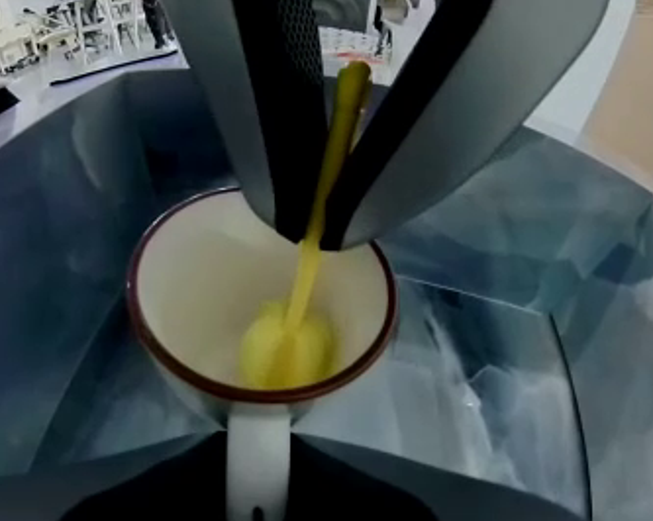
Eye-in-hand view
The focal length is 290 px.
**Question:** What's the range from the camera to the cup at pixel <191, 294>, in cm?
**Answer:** Roughly 10.3 centimeters.

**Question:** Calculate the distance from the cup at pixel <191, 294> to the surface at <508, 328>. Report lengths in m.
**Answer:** Roughly 0.236 meters.

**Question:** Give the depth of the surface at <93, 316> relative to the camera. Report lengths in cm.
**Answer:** Roughly 13.4 centimeters.

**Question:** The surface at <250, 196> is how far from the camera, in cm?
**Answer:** Roughly 8.2 centimeters.

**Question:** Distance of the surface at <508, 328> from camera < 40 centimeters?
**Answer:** Yes.

